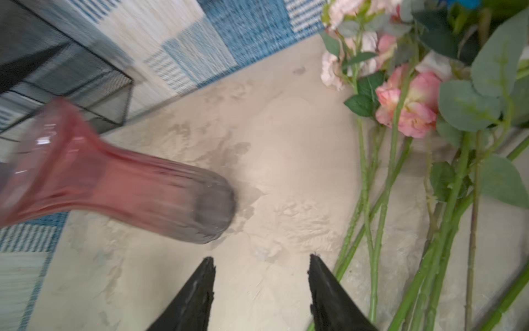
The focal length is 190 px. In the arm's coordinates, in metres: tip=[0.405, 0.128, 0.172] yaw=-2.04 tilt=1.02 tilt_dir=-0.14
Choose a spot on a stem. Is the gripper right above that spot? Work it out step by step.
Stem: at (478, 135)
Spot straight below the gripper: (320, 266)
Gap right in the picture ~ 0.157 m
Gap up in the picture ~ 0.095 m
Picture right, in the arm's axes = (cos(yaw), sin(yaw)) = (cos(-2.04), sin(-2.04)) = (-0.452, -0.892)
Picture up, in the arm's axes = (-sin(yaw), cos(yaw)) = (0.892, -0.452)
Move = gap right * picture right + gap up * picture up = 0.157 * (-0.452, -0.892) + 0.095 * (0.892, -0.452) = (0.014, -0.183) m
Target = tip + move = (0.405, 0.128) + (0.014, -0.183) = (0.419, -0.055) m
Distance to move = sqrt(0.014**2 + (-0.183)**2) = 0.184 m
Lined up (within 0.02 m)? 0.184 >= 0.02, so no
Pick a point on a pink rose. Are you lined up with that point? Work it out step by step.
Pink rose: at (417, 119)
Spot straight below the gripper: (320, 266)
Gap right in the picture ~ 0.123 m
Gap up in the picture ~ 0.124 m
Picture right, in the arm's axes = (cos(yaw), sin(yaw)) = (cos(-2.04), sin(-2.04)) = (-0.452, -0.892)
Picture up, in the arm's axes = (-sin(yaw), cos(yaw)) = (0.892, -0.452)
Move = gap right * picture right + gap up * picture up = 0.123 * (-0.452, -0.892) + 0.124 * (0.892, -0.452) = (0.055, -0.166) m
Target = tip + move = (0.405, 0.128) + (0.055, -0.166) = (0.460, -0.038) m
Distance to move = sqrt(0.055**2 + (-0.166)**2) = 0.175 m
Lined up (within 0.02 m)? 0.175 >= 0.02, so no
